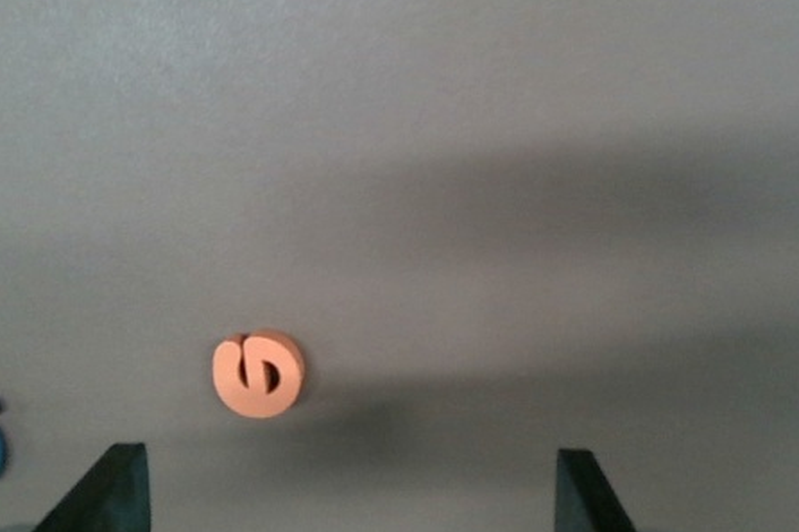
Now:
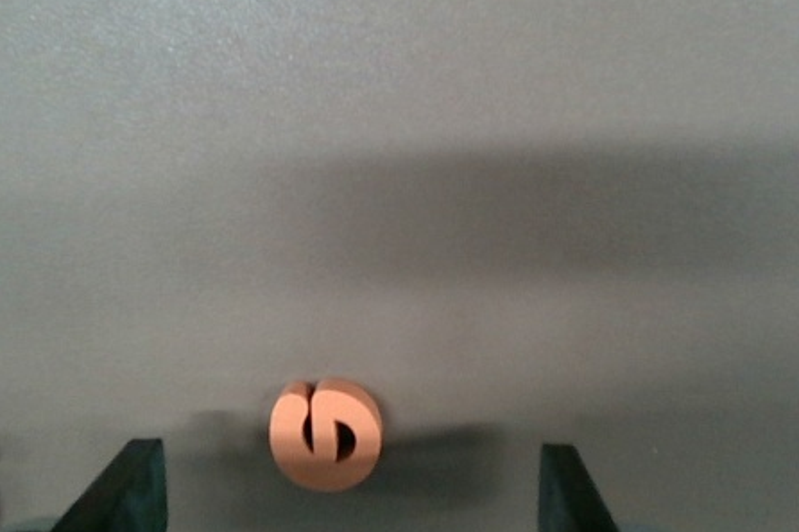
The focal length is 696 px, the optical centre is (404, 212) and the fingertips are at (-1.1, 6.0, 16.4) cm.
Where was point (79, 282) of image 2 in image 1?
[60, 265]
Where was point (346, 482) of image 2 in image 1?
[276, 409]
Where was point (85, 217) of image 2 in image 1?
[61, 214]
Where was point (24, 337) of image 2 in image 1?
[20, 311]
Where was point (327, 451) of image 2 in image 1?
[258, 385]
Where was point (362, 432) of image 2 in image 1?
[285, 370]
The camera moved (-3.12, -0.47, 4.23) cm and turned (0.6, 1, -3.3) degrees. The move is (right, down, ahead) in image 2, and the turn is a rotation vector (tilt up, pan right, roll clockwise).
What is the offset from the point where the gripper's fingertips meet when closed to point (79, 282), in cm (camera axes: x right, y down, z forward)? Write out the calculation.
Same point in image 1: (60, 265)
Lens distortion: small
Corrected for the turn = (60, 265) rotated by (-0.6, -1, 3.3) degrees = (42, 252)
Disparity in x = 42 - 79 = -37 px
Pixels from centre = 42 - 404 = -362 px
Depth = (focal length * move right - pixels from centre * move ahead) / disparity = (696 * (-3.12) - (-362) * 4.23) / (-37) = (-2171.52 - (-1531.26)) / (-37) = -640.26 / (-37) = 17.3 cm
Right of the camera = (x - centre x) * depth / focal length = (79 - 404) * 17.3 / 696 = -8.1 cm
Down from the camera = (y - centre y) * depth / focal length = (282 - 212) * 17.3 / 696 = 1.7 cm
From the fingertips = (right, down, depth) - fingertips = (-8.1, 1.7, 17.3) - (-1.1, 6.0, 16.4) = (-7.0, -4.3, 0.9) cm
Between the fingers? no
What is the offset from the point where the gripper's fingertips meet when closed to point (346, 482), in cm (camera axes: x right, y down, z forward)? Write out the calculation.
Same point in image 1: (276, 409)
Lens distortion: small
Corrected for the turn = (276, 409) rotated by (-0.6, -1, 3.3) degrees = (252, 409)
Disparity in x = 252 - 346 = -94 px
Pixels from centre = 252 - 404 = -152 px
Depth = (focal length * move right - pixels from centre * move ahead) / disparity = (696 * (-3.12) - (-152) * 4.23) / (-94) = (-2171.52 - (-642.96)) / (-94) = -1528.56 / (-94) = 16.3 cm
Right of the camera = (x - centre x) * depth / focal length = (346 - 404) * 16.3 / 696 = -1.4 cm
Down from the camera = (y - centre y) * depth / focal length = (482 - 212) * 16.3 / 696 = 6.3 cm
From the fingertips = (right, down, depth) - fingertips = (-1.4, 6.3, 16.3) - (-1.1, 6.0, 16.4) = (-0.3, 0.3, -0.1) cm
Between the fingers? yes
